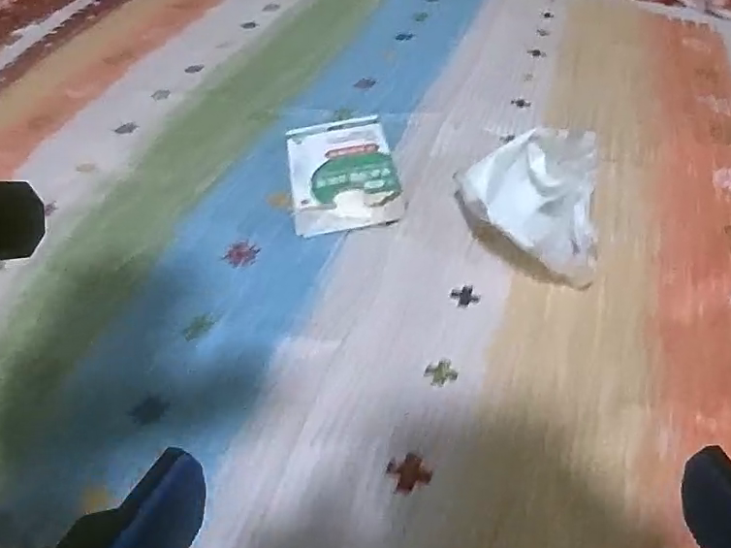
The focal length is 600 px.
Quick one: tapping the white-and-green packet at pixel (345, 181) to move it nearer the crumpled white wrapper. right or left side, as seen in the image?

left

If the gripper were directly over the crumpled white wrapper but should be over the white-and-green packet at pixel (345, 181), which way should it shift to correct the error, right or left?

left

